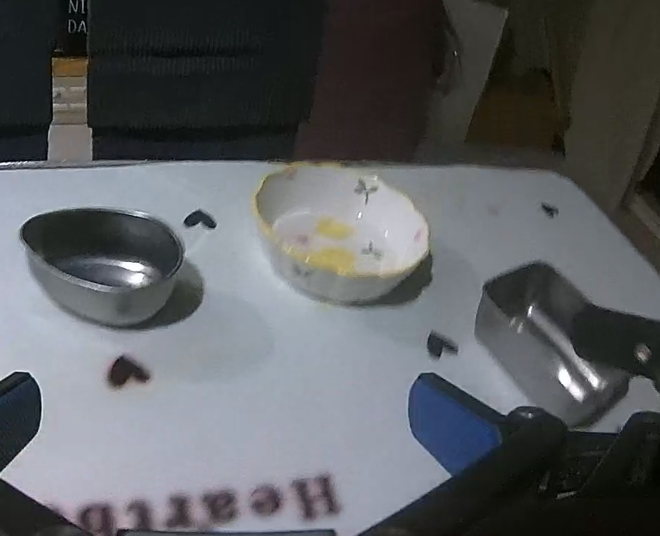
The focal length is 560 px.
> Is pixel 31,90 or pixel 501,432 the nearer one?
Options: pixel 31,90 | pixel 501,432
pixel 501,432
> Tell which is farther away: pixel 220,295 or pixel 295,195.
Options: pixel 220,295 | pixel 295,195
pixel 295,195
> closer one? pixel 572,455 / pixel 563,145
Options: pixel 563,145 | pixel 572,455
pixel 572,455
> Please tell me the depth of pixel 611,105 as seen from the camera.
Options: 5.273 meters | 2.484 meters | 3.619 meters | 7.684 meters
2.484 meters
